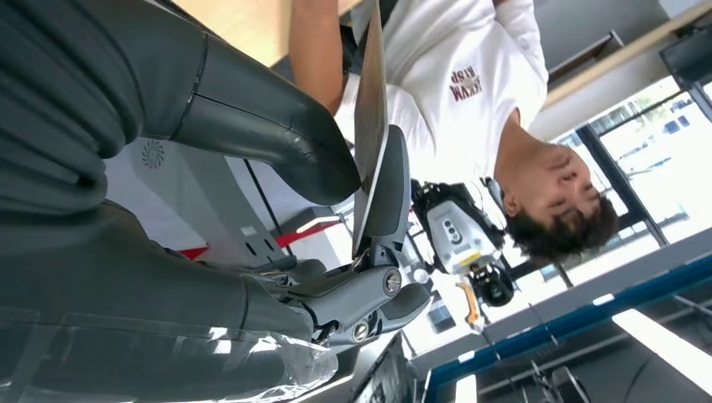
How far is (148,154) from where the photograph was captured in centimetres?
119.7

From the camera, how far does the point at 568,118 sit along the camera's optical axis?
2698 millimetres

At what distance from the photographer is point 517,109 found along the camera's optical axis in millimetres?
819

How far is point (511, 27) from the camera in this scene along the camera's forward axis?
843 mm

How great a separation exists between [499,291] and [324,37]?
181.4cm

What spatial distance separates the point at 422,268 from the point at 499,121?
1380mm

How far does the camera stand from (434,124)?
2.517 ft

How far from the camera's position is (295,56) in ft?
1.834

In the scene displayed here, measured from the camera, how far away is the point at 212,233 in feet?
3.660

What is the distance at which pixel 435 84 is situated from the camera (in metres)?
0.759

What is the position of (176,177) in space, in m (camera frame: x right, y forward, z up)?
(-0.573, 1.160, 0.092)

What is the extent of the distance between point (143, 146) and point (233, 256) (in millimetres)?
504

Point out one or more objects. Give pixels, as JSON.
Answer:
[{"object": "thin flat card", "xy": [370, 126]}]

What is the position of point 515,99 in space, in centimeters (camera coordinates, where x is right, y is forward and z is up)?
(36.3, 81.4, 24.1)

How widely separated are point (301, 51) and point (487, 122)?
1.481 ft
